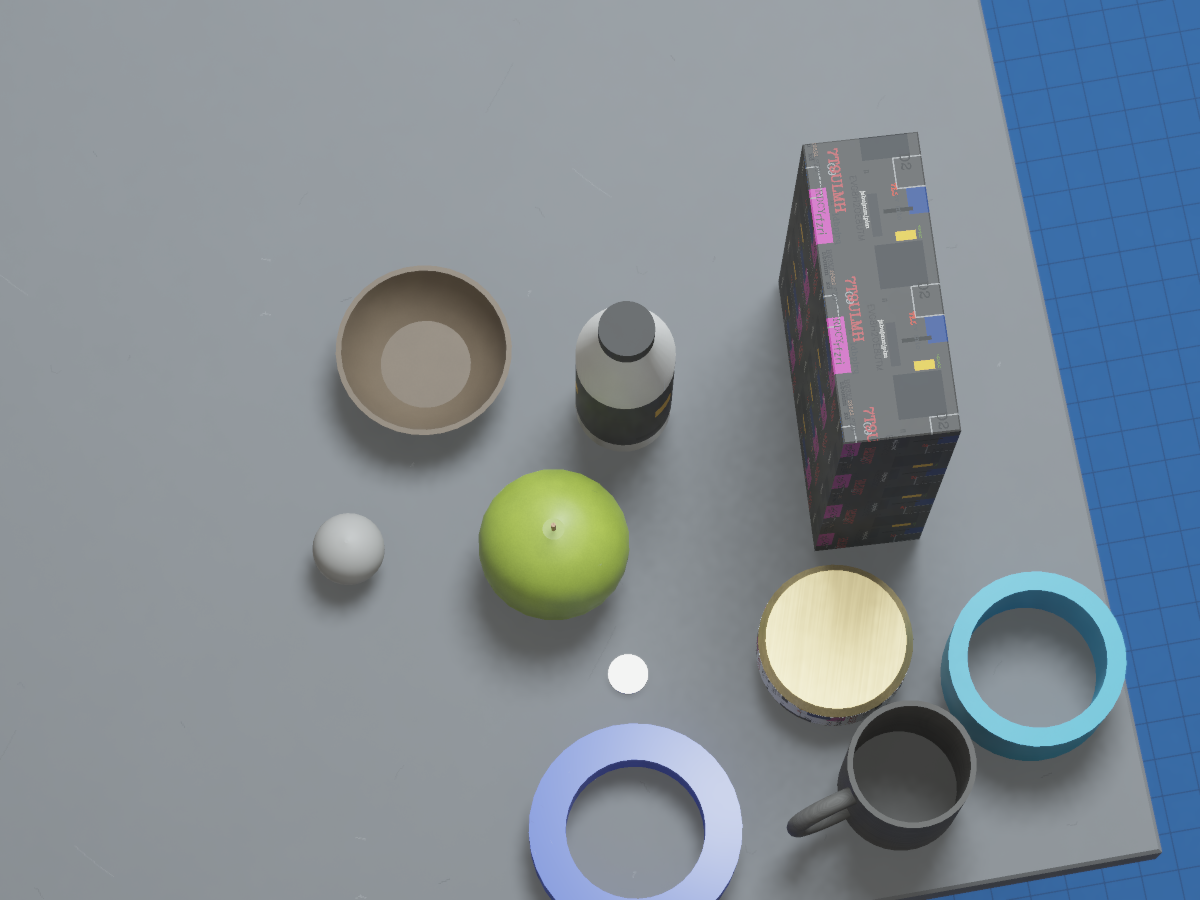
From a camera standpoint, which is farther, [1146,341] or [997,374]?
[1146,341]

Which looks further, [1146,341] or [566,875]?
[1146,341]

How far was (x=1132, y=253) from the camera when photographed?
10.509 feet

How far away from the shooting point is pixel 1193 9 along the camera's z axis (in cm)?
325.5

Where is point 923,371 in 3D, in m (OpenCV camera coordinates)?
(0.161, -0.039, 1.946)

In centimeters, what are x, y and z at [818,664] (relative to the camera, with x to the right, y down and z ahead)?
(11.9, 11.7, 212.4)

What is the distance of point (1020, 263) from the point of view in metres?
2.22

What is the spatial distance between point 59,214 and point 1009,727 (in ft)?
2.01

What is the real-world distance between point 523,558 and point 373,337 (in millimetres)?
176

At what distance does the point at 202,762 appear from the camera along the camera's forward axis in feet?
7.04

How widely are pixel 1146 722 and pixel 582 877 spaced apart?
109.7cm

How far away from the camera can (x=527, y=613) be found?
212.5 cm

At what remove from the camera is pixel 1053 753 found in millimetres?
2131

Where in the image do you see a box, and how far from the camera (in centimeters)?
(867, 341), 194.9 centimeters

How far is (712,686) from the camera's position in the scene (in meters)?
2.16

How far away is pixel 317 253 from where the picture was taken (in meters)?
2.22

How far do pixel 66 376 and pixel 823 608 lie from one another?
447mm
